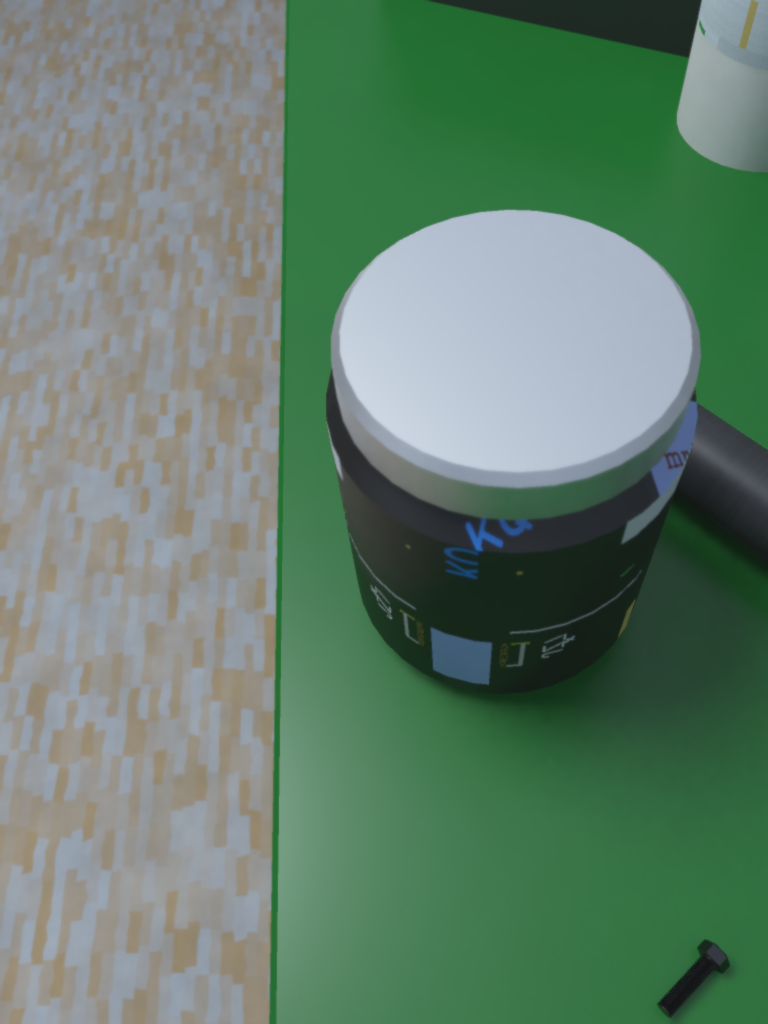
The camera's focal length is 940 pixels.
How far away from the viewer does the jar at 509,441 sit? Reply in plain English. I'd estimate 17.0 cm.
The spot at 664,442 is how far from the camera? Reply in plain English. Estimated at 17.5 cm.
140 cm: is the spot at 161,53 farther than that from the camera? Yes.
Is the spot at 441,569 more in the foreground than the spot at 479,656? Yes.
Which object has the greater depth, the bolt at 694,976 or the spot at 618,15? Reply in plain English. I'd go with the spot at 618,15.
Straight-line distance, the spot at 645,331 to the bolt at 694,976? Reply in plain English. Somewhere around 14.1 cm.
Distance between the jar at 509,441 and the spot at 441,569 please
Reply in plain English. That's roughly 3.5 cm.
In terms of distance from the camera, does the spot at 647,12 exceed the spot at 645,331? Yes.
